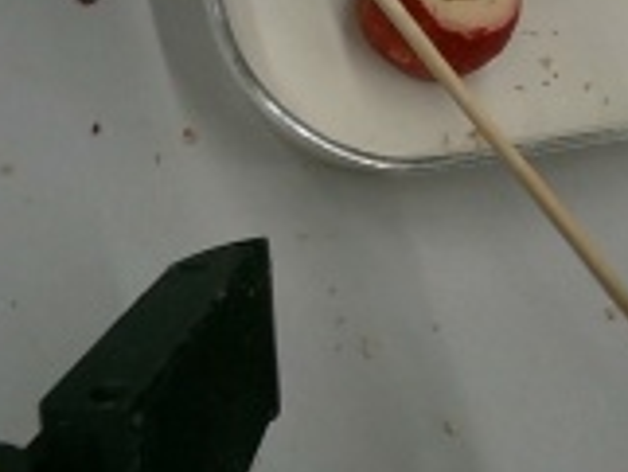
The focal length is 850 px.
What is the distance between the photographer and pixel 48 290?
0.14 meters

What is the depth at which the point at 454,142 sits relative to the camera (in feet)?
0.55

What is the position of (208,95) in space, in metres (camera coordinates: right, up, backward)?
(-0.018, 0.025, -0.158)

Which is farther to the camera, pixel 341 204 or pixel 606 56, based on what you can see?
pixel 606 56

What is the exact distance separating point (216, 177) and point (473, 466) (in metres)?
0.07

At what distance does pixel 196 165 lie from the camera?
0.504 feet

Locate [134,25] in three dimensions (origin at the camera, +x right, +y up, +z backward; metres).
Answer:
(-0.031, 0.037, -0.159)

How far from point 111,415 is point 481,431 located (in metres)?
0.10

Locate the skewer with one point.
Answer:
[532, 185]

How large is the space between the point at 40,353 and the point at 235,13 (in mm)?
69

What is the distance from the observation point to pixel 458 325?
15.8 centimetres

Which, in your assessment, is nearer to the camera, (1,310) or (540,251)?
(1,310)

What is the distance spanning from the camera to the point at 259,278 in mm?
90

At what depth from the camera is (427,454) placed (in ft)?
0.49

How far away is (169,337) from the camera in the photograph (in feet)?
0.24

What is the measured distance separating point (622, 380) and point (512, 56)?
0.236 feet

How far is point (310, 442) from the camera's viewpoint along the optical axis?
0.14 m

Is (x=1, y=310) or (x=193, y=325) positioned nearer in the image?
(x=193, y=325)
